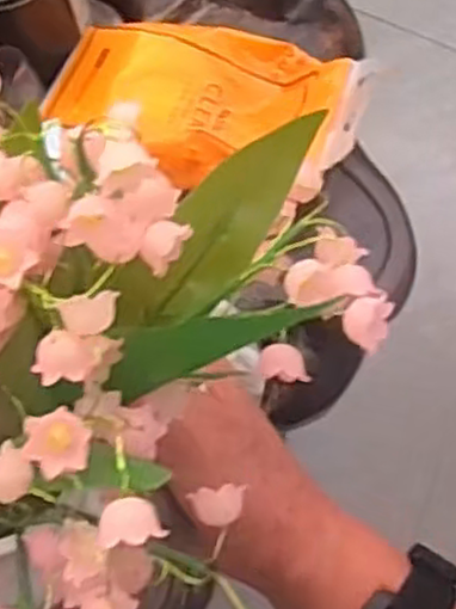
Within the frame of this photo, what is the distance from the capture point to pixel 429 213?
150.6cm

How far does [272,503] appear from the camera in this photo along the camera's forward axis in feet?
1.178

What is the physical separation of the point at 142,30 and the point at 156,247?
649 mm

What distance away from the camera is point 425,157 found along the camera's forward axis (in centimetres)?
153.2

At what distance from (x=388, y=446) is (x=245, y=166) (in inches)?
46.87

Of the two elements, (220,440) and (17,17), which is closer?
(220,440)

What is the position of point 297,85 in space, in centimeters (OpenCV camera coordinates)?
(6.6, -20.9, 80.1)

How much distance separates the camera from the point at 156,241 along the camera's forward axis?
24.7 cm

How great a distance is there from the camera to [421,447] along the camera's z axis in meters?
1.402

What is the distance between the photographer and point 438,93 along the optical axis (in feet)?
5.101

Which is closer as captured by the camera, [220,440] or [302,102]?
[220,440]

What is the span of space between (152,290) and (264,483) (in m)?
0.113

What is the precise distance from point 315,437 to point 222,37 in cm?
77.0

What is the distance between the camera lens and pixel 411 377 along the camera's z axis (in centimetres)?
144.1

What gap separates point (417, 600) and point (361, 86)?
501 millimetres

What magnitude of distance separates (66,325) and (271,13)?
712 millimetres

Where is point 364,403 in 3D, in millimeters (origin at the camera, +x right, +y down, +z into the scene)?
(226, 159, 1438)

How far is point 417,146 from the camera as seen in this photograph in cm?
153.8

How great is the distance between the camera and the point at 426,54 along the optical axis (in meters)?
1.589

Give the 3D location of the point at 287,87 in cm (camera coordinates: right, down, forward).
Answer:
(5.6, -20.8, 80.7)
